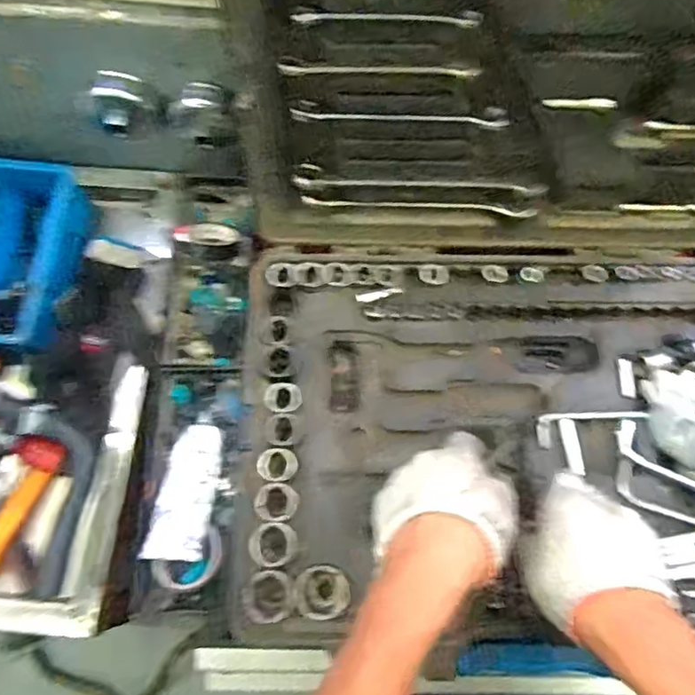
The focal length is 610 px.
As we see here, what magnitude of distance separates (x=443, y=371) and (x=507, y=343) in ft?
0.23

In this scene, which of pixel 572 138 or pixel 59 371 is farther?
pixel 59 371

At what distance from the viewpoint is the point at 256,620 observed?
52.1cm

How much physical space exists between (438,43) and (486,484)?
1.109 feet

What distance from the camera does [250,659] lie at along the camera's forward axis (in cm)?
63.2

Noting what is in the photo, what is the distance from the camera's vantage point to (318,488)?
558 mm

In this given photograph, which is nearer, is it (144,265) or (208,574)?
(208,574)

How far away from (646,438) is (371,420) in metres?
0.25

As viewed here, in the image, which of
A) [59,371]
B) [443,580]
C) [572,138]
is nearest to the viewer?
[443,580]

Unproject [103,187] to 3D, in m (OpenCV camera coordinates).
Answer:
(-0.276, -0.182, 0.688)

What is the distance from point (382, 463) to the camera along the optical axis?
571 millimetres

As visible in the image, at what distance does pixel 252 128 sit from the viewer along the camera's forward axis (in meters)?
0.52

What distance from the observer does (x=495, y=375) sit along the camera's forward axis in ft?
1.94

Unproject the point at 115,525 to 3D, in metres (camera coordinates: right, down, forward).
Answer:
(-0.229, 0.174, 0.621)

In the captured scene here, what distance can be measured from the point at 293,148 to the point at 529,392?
0.32 meters

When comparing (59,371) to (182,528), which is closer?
(182,528)

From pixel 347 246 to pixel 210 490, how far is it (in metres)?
0.26

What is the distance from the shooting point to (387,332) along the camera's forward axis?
1.970ft

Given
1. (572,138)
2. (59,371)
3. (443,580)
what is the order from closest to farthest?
(443,580)
(572,138)
(59,371)

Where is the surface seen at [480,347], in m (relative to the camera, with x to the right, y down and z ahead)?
(0.131, -0.001, 0.599)

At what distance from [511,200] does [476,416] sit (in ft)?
0.68

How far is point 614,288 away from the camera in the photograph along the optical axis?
0.60 metres

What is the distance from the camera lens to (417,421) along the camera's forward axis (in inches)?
22.85
